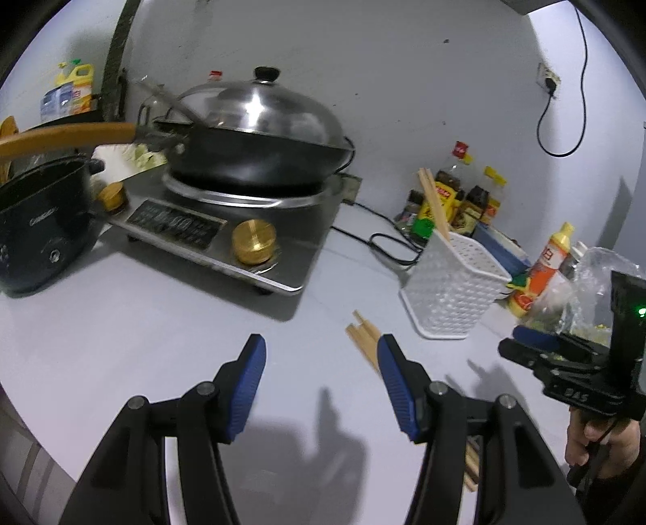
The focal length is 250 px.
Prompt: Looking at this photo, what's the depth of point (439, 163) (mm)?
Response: 561 mm

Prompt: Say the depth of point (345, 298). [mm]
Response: 325 mm

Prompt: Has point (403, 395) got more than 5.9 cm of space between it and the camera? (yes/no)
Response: yes

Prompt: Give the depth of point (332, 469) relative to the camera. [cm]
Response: 14.5 cm

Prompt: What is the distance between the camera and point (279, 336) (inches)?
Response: 9.7 in

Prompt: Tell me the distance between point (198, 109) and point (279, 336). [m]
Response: 0.277 m

